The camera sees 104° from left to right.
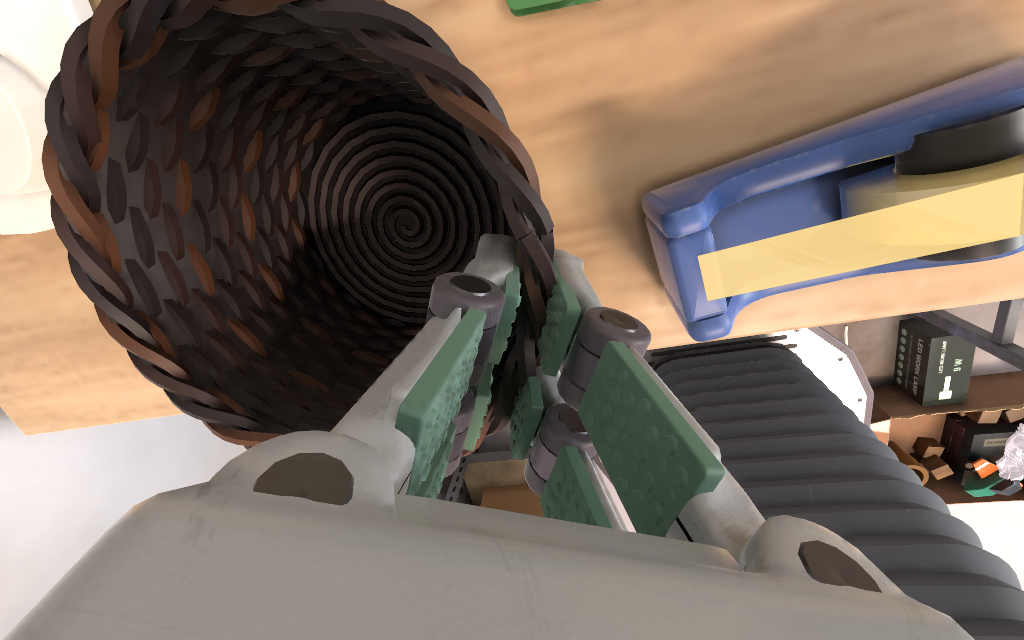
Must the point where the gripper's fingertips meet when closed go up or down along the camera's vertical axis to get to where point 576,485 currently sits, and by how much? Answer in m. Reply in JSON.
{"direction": "down", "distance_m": 0.032}

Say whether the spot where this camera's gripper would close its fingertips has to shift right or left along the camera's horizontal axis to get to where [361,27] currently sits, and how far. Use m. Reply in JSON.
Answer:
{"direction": "left", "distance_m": 0.034}

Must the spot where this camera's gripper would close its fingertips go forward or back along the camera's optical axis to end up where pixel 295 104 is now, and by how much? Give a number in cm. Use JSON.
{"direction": "forward", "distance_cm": 3.1}

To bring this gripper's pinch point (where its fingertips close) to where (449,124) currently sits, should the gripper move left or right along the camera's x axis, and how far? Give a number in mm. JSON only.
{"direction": "left", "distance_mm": 28}

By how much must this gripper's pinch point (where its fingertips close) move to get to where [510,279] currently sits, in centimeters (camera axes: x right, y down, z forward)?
(-0.1, -1.4, -3.0)

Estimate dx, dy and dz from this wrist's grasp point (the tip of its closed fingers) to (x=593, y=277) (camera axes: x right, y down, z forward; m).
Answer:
(0.043, -0.027, 0.088)

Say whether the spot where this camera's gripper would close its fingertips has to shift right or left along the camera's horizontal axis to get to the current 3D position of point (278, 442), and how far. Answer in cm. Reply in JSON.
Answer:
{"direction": "left", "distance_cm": 2.4}

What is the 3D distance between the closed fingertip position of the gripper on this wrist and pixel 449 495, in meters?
1.153

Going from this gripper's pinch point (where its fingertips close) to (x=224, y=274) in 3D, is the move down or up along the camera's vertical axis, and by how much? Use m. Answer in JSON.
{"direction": "up", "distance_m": 0.023}

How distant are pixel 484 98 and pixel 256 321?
145 mm

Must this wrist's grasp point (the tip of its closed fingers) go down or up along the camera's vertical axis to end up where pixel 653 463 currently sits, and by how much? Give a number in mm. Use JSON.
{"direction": "down", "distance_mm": 19}

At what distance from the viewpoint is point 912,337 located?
3.174 ft

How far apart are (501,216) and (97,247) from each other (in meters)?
0.143

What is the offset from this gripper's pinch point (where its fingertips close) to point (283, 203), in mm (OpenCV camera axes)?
(-109, -59, 62)

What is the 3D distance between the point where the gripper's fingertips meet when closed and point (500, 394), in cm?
2.0

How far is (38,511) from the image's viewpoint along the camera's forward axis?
1.233 feet

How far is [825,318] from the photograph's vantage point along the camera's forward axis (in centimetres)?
21.0

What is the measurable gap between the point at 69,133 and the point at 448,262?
132mm

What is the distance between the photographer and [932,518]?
1.427 feet

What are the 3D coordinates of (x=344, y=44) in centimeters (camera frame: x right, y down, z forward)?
(-4.5, -7.5, 10.9)
